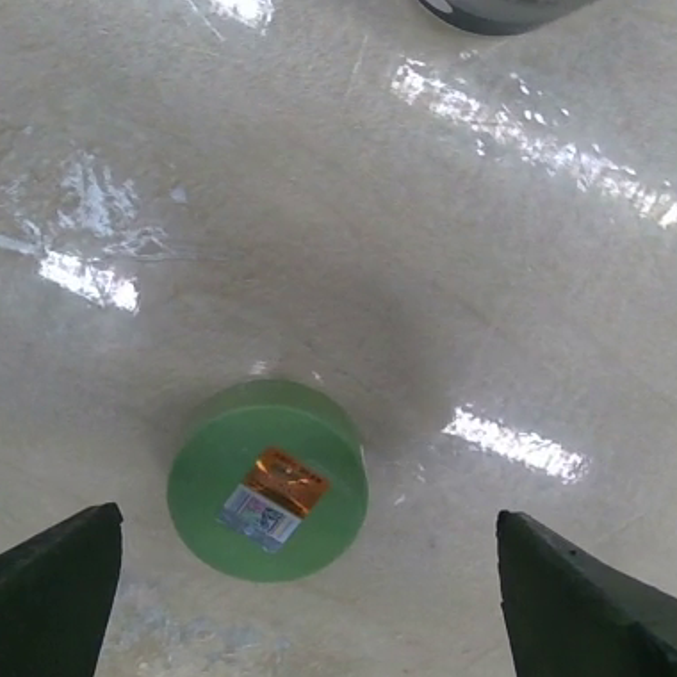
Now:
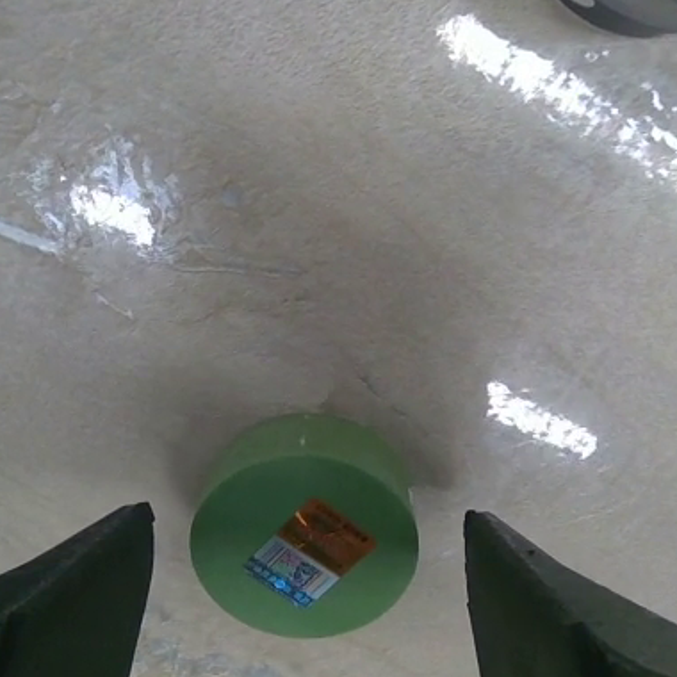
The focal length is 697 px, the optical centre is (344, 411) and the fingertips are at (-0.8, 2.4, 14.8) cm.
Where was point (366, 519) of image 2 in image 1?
[318, 462]
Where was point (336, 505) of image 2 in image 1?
[291, 452]
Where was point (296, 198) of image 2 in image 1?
[235, 191]
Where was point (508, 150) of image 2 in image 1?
[407, 137]
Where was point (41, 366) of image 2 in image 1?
[27, 356]
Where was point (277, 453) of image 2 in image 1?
[236, 409]
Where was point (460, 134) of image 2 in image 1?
[366, 127]
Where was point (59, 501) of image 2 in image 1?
[49, 481]
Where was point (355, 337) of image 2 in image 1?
[297, 308]
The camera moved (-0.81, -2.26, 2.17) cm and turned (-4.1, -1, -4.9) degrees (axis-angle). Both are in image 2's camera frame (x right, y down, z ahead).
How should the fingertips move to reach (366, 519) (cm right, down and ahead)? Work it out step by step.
In image 1: (318, 462)
Lens distortion: small
Corrected for the turn = (318, 462) rotated by (4.1, 1, 4.9) degrees = (328, 410)
Parallax in y = 410 - 519 = -109 px
Pixels from centre = 410 - 411 = -1 px
Depth = (focal length · move down - pixels from centre · move ahead) / parallax = (697 · (-2.26) - (-1) · 2.17) / (-109) = (-1575.22 - (-2.17)) / (-109) = -1573.05 / (-109) = 14.4 cm
Right of the camera = (x - centre x) · depth / focal length = (366 - 344) · 14.4 / 697 = 0.5 cm
Down from the camera = (y - centre y) · depth / focal length = (519 - 411) · 14.4 / 697 = 2.2 cm
Offset = (right, down, depth) - fingertips = (0.5, 2.2, 14.4) - (-0.8, 2.4, 14.8) = (1.3, -0.2, -0.4) cm
Between the fingers? yes
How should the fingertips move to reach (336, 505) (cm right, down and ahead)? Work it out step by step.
In image 1: (291, 452)
Lens distortion: small
Corrected for the turn = (291, 452) rotated by (4.1, 1, 4.9) degrees = (302, 398)
Parallax in y = 398 - 505 = -107 px
Pixels from centre = 398 - 411 = -13 px
Depth = (focal length · move down - pixels from centre · move ahead) / parallax = (697 · (-2.26) - (-13) · 2.17) / (-107) = (-1575.22 - (-28.21)) / (-107) = -1547.01 / (-107) = 14.5 cm
Right of the camera = (x - centre x) · depth / focal length = (336 - 344) · 14.5 / 697 = -0.2 cm
Down from the camera = (y - centre y) · depth / focal length = (505 - 411) · 14.5 / 697 = 2.0 cm
Offset = (right, down, depth) - fingertips = (-0.2, 2.0, 14.5) - (-0.8, 2.4, 14.8) = (0.6, -0.4, -0.3) cm
Between the fingers? yes
